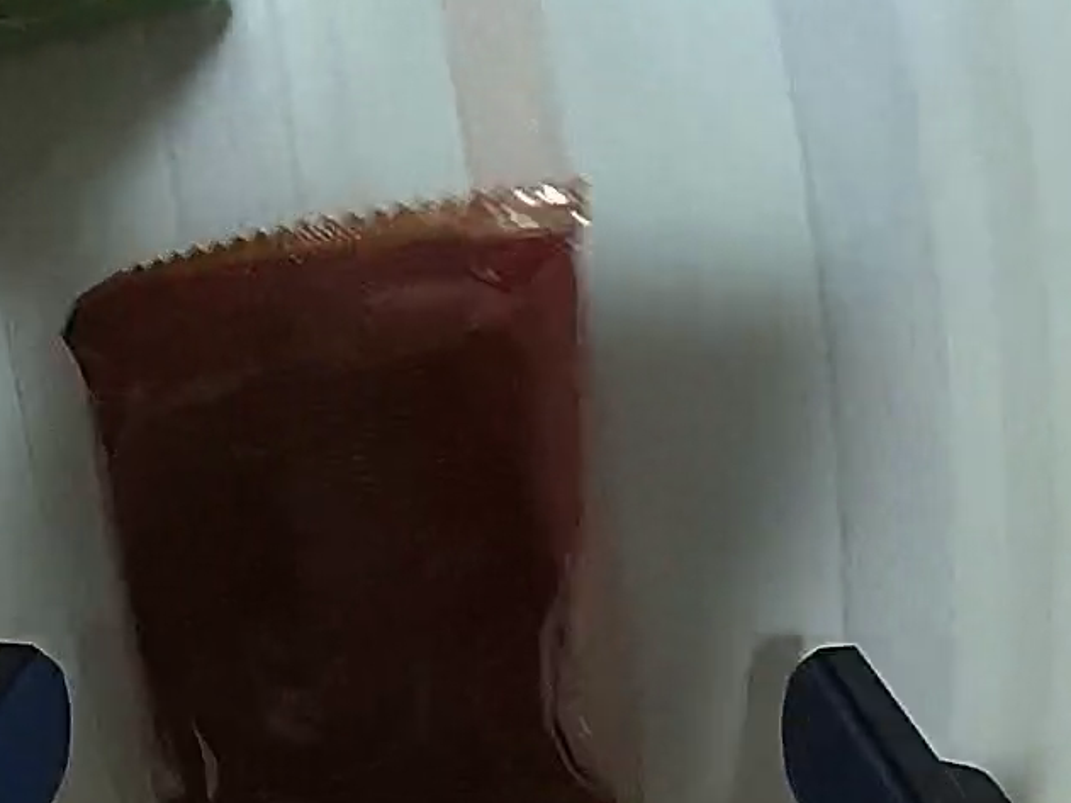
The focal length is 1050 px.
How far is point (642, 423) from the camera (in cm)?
11.7
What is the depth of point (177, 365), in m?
0.12
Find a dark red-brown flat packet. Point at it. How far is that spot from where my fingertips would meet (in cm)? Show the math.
Where the fingertips would meet: at (435, 656), depth ≈ 12.9 cm
Dark red-brown flat packet: at (364, 532), depth ≈ 11.7 cm
Forward = object depth − fingertip depth = 11.7 − 12.9 = -1.2 cm
Right of the fingertips ≈ -0.8 cm
Down from the fingertips ≈ -1.8 cm
Total distance = √(forward² + right² + down²) = √((-1.2)² + (-0.8)² + (-1.8)²) = 2.3 cm
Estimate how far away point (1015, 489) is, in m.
0.11
